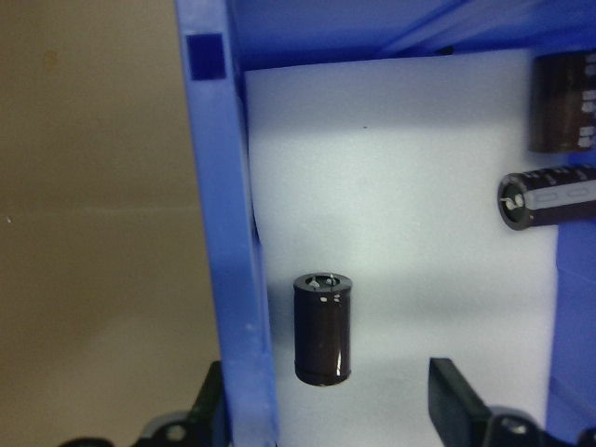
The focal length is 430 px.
What's the minimum gripper opening that fits around the dark cylinder?
2.9 cm
What size is the dark cylinder along its longest edge?
5.9 cm
